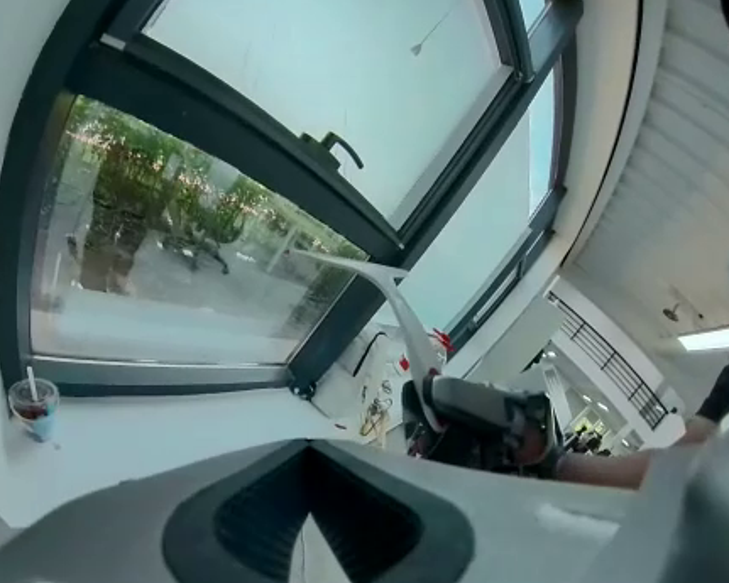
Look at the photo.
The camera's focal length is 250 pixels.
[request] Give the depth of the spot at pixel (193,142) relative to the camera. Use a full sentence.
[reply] The spot at pixel (193,142) appears at a camera distance of 12.3 inches.
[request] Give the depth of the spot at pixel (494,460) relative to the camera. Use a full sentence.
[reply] From the lens, the spot at pixel (494,460) is about 7.2 inches away.
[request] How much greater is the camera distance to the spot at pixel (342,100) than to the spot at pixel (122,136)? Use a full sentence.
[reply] The depth of the spot at pixel (342,100) exceeds that of the spot at pixel (122,136) by 8.6 inches.
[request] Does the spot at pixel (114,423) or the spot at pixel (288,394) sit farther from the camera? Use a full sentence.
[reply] Given the spot at pixel (114,423) and the spot at pixel (288,394), the farther one from the lens is the spot at pixel (288,394).
